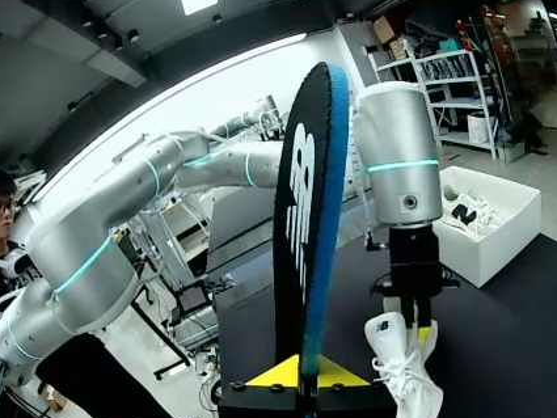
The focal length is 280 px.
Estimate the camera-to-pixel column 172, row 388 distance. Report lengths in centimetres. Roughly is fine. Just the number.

169

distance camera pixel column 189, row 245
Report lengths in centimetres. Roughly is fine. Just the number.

412

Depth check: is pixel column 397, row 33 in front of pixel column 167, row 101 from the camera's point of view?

yes

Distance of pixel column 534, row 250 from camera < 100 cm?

yes

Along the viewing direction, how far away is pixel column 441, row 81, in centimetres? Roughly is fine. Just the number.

296

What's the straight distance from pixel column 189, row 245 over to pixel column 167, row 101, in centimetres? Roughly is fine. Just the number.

250

